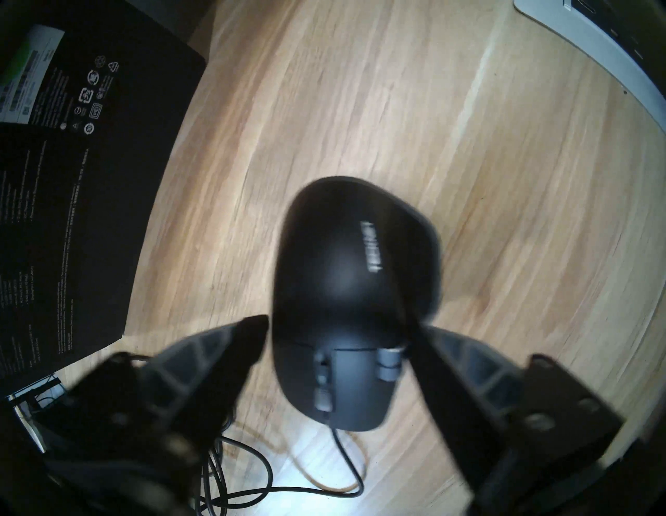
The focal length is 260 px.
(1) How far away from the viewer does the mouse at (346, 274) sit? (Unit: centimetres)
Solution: ~9.2 centimetres
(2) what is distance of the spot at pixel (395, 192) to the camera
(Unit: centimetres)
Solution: ~12.1 centimetres
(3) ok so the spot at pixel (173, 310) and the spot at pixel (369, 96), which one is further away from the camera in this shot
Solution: the spot at pixel (173, 310)
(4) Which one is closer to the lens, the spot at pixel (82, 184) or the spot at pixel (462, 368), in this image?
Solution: the spot at pixel (462, 368)
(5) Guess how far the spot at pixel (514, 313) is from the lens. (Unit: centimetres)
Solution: ~11.6 centimetres
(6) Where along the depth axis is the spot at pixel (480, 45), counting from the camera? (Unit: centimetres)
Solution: ~10.2 centimetres
